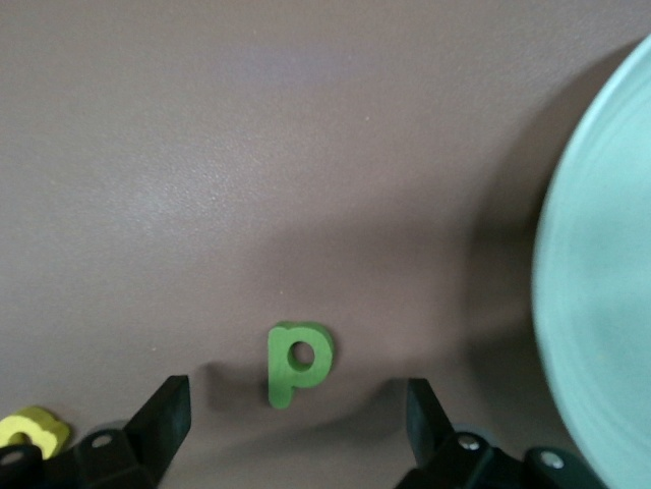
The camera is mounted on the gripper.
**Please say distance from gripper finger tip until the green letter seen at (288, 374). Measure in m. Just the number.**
0.016

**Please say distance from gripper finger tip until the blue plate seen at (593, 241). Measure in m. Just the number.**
0.124

